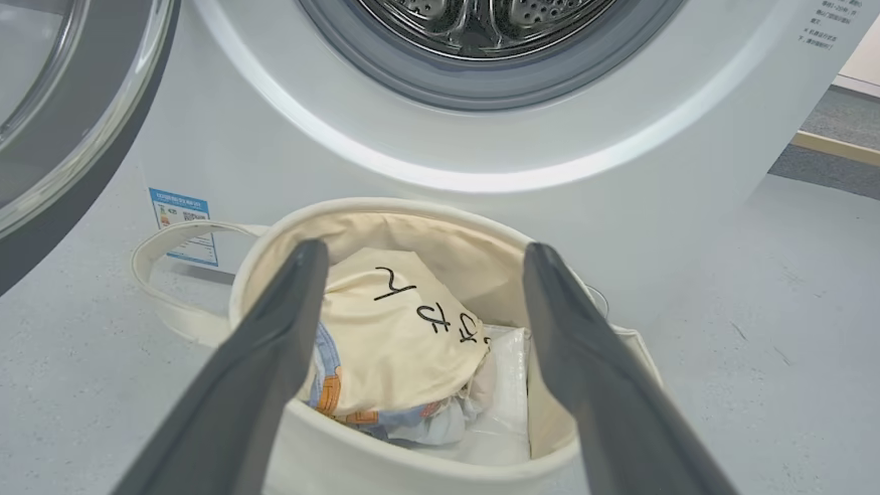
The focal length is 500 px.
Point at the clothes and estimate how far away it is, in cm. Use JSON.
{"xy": [392, 335], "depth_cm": 39.3}
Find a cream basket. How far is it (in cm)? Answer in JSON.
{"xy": [403, 486], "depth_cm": 32.2}
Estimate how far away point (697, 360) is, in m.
0.684
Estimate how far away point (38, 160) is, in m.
0.248
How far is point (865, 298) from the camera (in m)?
0.856
